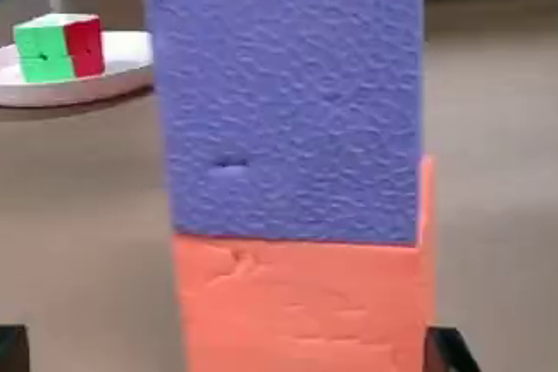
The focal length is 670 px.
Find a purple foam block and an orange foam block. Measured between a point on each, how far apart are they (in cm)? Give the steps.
Purple foam block: pixel (291, 95), depth ≈ 14.7 cm
Orange foam block: pixel (307, 334), depth ≈ 16.9 cm
Difference in the image plane ≈ 6.0 cm
Depth difference = 16.9 − 14.7 = 2.2 cm
Distance = √(difference in the image plane² + depth difference²) = √(6.0² + 2.2²) = 6.4 cm
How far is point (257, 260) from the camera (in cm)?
16.4
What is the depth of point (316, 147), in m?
0.151
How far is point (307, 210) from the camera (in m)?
0.157
